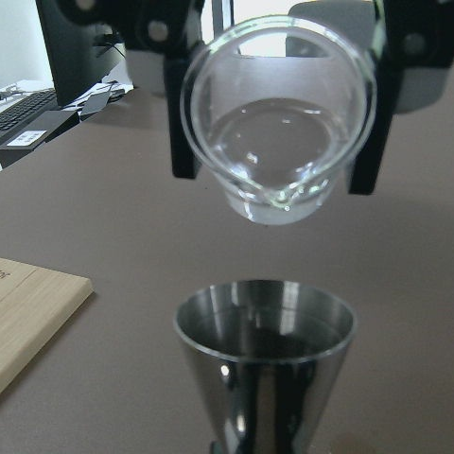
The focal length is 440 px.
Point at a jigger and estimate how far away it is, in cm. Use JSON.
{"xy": [266, 342], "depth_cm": 14.7}
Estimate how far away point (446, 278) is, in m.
0.43
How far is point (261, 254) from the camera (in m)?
0.48
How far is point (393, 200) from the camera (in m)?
0.56
